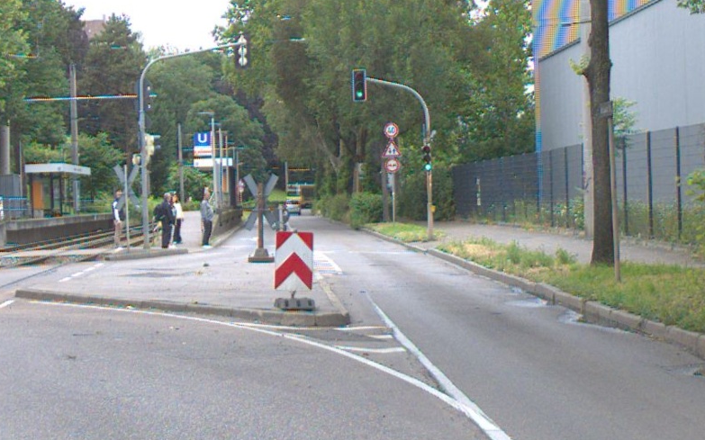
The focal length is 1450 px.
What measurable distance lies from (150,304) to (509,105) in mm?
60602

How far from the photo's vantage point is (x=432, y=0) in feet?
232

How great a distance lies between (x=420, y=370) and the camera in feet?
44.7

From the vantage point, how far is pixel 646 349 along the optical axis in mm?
15873

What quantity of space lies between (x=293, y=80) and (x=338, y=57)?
13.2m

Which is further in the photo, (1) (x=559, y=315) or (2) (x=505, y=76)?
(2) (x=505, y=76)

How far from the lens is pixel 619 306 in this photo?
19.8 meters

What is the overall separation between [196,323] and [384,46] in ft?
151

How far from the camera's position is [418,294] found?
24289 millimetres

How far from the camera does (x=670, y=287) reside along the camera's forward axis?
65.4 feet

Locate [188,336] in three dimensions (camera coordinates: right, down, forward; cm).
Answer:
(-186, 126, 1645)

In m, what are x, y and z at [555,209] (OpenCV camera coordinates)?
(6.62, -0.36, 47.93)

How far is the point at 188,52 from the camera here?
42.5 m

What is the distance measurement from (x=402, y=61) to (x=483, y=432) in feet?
177

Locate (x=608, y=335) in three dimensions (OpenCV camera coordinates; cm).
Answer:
(306, 131, 1765)

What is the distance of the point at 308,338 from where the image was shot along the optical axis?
16437 mm

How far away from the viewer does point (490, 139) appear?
76896mm

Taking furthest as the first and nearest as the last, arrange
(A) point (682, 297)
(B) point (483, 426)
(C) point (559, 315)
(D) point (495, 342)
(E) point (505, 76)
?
(E) point (505, 76) > (C) point (559, 315) > (A) point (682, 297) > (D) point (495, 342) > (B) point (483, 426)

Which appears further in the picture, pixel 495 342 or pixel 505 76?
pixel 505 76

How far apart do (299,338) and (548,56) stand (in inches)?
2002

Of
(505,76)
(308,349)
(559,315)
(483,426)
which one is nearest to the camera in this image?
(483,426)

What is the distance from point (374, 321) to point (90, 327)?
3682mm

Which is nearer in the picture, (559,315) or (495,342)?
(495,342)
